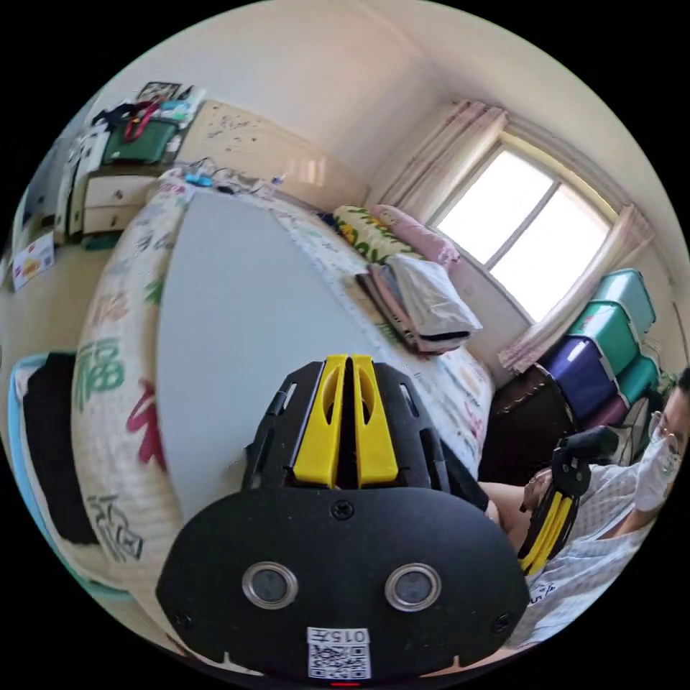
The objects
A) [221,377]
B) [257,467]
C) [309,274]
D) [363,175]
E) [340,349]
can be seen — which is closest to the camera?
[257,467]

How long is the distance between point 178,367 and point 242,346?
0.090 metres

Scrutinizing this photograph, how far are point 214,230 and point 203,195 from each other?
0.444 m

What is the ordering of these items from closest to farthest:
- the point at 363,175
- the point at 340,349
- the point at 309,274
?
the point at 340,349, the point at 309,274, the point at 363,175

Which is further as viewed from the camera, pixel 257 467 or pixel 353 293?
pixel 353 293

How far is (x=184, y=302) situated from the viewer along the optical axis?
23.2 centimetres

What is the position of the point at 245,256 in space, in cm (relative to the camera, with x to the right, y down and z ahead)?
(-24.7, -22.8, 41.5)

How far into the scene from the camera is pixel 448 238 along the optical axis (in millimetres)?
1564

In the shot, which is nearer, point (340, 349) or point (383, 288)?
point (340, 349)

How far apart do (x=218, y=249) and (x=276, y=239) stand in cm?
27.8

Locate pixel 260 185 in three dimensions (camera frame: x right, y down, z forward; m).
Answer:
(-0.554, -1.045, 0.938)

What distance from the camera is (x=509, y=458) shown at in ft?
2.448

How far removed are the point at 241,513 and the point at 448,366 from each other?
808 millimetres

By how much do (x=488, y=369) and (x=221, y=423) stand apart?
166.1 cm

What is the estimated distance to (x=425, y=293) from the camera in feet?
1.962

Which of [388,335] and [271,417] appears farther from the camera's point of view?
[388,335]

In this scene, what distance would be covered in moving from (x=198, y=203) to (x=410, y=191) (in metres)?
1.751

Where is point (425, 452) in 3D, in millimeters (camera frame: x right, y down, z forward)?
(29, 38, 67)

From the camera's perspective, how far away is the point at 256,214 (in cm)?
70.9

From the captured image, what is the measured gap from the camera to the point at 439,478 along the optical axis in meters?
0.057

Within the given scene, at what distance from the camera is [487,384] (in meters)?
1.008

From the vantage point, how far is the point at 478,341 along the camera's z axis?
4.498ft

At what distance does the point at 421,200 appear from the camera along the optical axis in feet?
4.621
